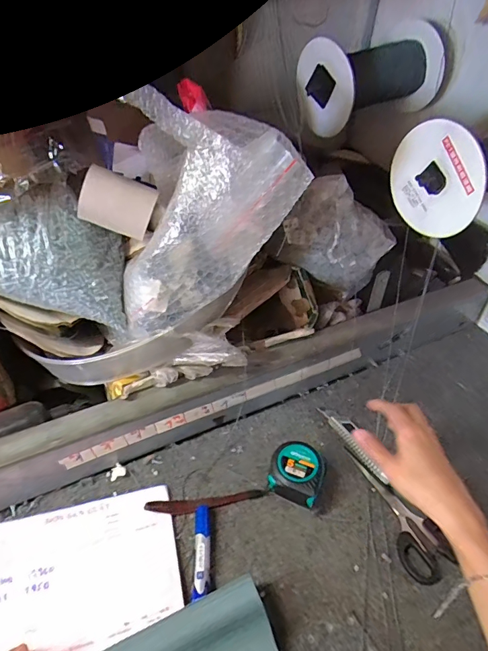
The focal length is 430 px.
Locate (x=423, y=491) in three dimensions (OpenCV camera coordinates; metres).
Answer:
(0.159, 0.147, 0.378)

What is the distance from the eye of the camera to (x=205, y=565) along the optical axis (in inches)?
17.26

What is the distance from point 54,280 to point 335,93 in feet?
1.653

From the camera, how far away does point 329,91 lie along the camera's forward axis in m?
0.662

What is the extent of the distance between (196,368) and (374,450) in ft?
0.738

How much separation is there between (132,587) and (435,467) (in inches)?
12.76

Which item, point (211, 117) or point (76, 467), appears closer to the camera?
point (211, 117)

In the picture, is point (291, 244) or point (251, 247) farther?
point (291, 244)

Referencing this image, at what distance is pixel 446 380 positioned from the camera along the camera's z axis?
0.662 metres

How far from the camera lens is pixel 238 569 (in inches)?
17.80

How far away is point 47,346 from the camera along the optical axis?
490mm

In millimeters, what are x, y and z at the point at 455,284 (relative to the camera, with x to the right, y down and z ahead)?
(383, -74, 772)

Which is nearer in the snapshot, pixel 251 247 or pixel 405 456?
pixel 405 456

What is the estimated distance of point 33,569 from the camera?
445 mm

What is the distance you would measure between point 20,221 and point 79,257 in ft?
0.225

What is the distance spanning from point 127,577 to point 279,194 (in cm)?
41.8

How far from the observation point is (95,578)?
1.460 feet

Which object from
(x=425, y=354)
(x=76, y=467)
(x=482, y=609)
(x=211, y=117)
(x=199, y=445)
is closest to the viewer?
(x=482, y=609)

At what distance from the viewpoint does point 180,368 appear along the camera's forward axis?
526 millimetres

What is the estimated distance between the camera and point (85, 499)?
505mm

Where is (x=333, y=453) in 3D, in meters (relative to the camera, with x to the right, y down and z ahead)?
(0.118, 0.169, 0.561)

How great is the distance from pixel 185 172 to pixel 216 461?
1.153ft

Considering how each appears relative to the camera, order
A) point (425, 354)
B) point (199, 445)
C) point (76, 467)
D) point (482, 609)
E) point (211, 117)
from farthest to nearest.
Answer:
point (425, 354), point (199, 445), point (76, 467), point (211, 117), point (482, 609)
